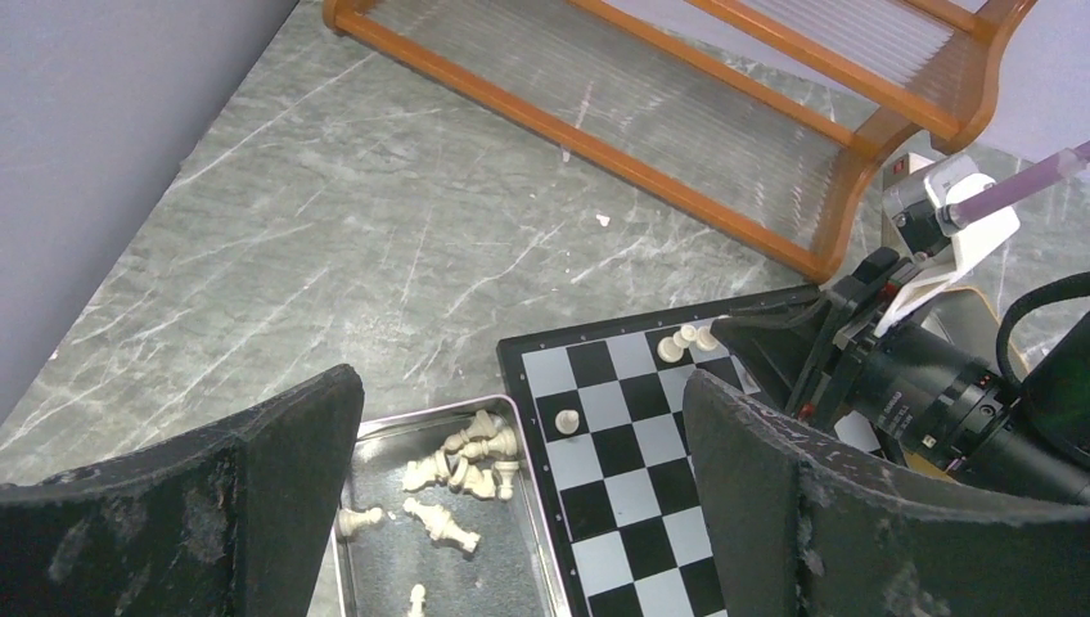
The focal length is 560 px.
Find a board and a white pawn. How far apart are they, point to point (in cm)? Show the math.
Board: pixel (615, 468), depth ≈ 37.3 cm
White pawn: pixel (433, 514), depth ≈ 34.0 cm
Offset across the image ≈ 11.7 cm
Depth offset = 37.3 - 34.0 = 3.3 cm
Straight-line distance = √(offset across the image² + depth offset²) = √(11.7² + 3.3²) = 12.2 cm
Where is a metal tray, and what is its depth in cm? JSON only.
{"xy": [498, 581], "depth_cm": 34.2}
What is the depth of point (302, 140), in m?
0.447
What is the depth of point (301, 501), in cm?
11.3
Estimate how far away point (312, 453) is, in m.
0.118
